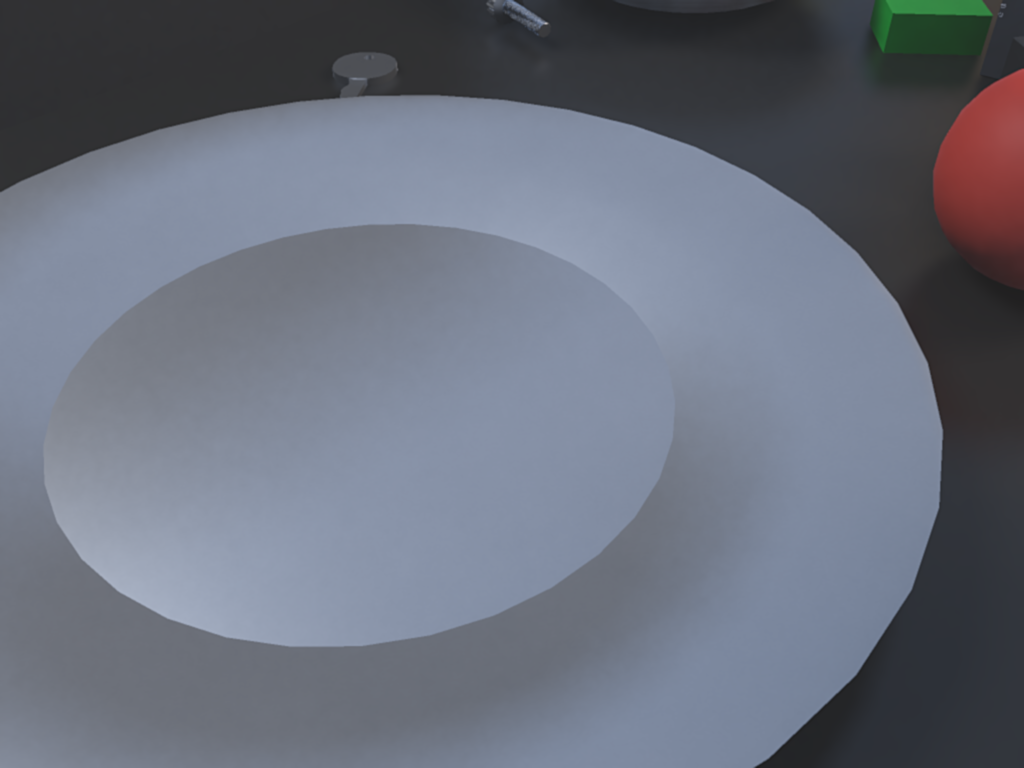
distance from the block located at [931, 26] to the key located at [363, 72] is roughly 21.7 cm
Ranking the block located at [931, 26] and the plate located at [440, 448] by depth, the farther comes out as the block.
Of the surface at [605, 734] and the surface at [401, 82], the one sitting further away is the surface at [401, 82].
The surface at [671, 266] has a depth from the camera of 26.7 cm.
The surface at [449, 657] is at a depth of 17.9 cm.
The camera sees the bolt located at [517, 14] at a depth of 40.4 cm.
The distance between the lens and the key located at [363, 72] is 37.5 cm.
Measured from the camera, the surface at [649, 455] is 22.1 cm away.
